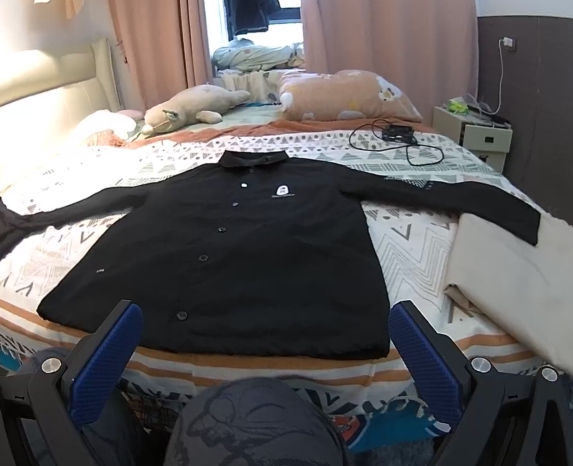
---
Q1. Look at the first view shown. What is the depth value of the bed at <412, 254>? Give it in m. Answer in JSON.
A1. {"value_m": 0.43}

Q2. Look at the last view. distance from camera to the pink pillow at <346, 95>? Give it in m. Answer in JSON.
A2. {"value_m": 1.23}

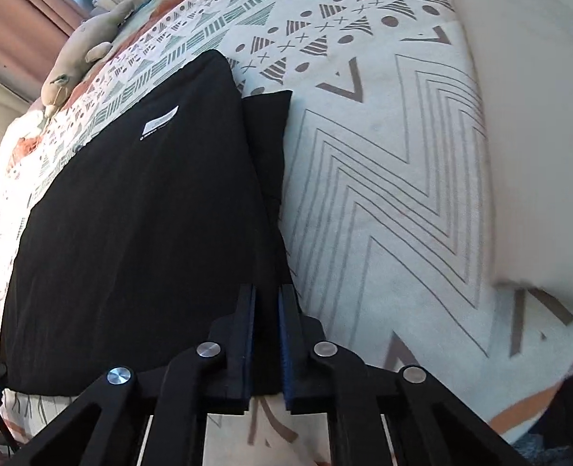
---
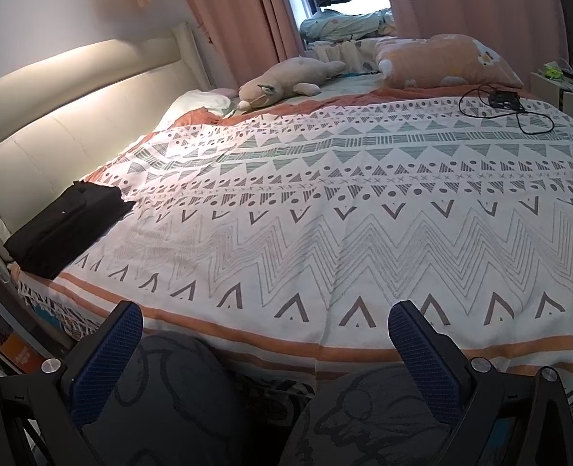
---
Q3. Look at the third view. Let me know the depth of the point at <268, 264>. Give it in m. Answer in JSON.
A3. {"value_m": 0.36}

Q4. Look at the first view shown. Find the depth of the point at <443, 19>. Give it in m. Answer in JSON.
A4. {"value_m": 1.43}

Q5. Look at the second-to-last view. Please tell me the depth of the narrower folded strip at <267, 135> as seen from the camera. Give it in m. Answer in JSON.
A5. {"value_m": 0.19}

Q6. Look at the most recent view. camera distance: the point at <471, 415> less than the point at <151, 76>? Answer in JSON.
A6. {"value": true}

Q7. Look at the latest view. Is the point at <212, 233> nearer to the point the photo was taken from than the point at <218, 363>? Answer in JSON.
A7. {"value": false}

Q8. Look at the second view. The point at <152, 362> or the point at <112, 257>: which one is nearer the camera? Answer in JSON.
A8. {"value": "point at <152, 362>"}

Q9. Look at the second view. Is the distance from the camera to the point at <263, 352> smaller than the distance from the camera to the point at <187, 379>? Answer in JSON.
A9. {"value": false}

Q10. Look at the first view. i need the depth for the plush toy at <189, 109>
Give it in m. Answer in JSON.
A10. {"value_m": 1.37}

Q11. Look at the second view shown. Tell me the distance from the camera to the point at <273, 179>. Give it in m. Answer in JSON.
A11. {"value_m": 0.17}

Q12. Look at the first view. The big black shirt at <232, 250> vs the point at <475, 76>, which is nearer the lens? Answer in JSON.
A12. {"value": "big black shirt at <232, 250>"}

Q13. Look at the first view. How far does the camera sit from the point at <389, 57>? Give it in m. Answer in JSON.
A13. {"value_m": 1.61}

